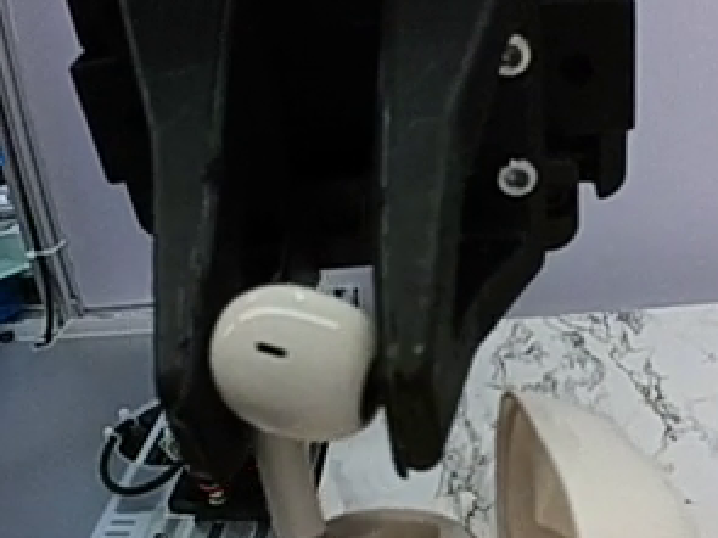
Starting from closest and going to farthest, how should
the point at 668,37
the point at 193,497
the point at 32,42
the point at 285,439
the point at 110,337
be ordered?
1. the point at 285,439
2. the point at 193,497
3. the point at 668,37
4. the point at 32,42
5. the point at 110,337

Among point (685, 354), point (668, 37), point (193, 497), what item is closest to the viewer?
point (193, 497)

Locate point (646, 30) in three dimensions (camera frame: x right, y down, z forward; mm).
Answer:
(234, -197, 643)

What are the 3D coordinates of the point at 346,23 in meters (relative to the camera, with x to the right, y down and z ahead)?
(-0.002, -0.040, 0.134)

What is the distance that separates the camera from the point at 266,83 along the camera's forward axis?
5.21 inches

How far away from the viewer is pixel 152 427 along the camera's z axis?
610mm

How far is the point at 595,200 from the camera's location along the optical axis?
708 mm

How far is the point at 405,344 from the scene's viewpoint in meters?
0.081

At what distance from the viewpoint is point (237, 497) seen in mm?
507

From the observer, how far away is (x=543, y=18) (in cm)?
14.0

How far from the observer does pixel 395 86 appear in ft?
0.322

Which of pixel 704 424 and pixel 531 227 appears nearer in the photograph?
pixel 531 227

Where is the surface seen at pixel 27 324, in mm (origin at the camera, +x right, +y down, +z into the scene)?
(-338, 55, 811)

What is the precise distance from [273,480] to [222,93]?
48 millimetres

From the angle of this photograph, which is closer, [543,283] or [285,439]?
[285,439]

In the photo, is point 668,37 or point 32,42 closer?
point 668,37

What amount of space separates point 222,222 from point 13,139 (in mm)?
726

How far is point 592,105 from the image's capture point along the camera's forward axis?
14.8 centimetres

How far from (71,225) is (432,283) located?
0.753 meters

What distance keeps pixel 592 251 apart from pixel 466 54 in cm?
65.9

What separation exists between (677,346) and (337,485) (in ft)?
0.938

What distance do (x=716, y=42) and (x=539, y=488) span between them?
65.2 cm

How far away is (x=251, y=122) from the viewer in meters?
0.118
